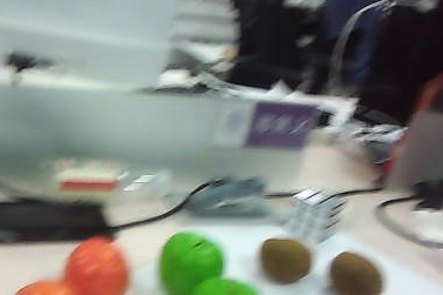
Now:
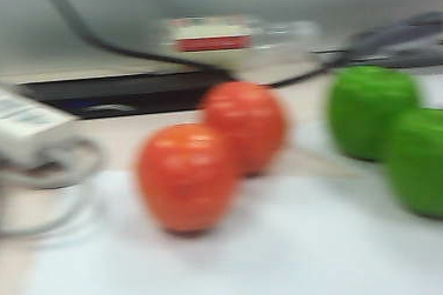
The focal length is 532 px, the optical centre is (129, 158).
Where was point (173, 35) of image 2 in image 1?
[58, 176]
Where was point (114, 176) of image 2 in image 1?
out of view
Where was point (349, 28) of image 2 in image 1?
[199, 177]
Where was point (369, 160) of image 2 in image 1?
out of view
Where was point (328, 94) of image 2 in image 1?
[161, 254]
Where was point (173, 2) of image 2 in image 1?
[62, 144]
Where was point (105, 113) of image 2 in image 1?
out of view
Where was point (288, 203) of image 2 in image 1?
out of view
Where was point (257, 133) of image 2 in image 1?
[102, 288]
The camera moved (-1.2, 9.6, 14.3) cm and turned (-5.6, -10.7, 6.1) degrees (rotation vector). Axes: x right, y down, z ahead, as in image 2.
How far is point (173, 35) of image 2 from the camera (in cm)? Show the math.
Match in image 1: (58, 176)
Lens distortion: small
Corrected for the turn = (58, 176) rotated by (5.6, 10.7, -6.1) degrees = (157, 126)
Shift in y = 126 − 35 = 91 px
Pixels from centre = 126 − 158 = -32 px
Depth = (focal length × move down − pixels from centre × move ahead) / shift = (532 × 9.6 − (-32) × 14.3) / 91 = (5107.2 − (-457.6)) / 91 = 5564.8 / 91 = 61.2 cm
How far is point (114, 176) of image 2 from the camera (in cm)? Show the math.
Match in image 1: out of view, so can't triangulate
Depth by eye ≈ 45.4 cm
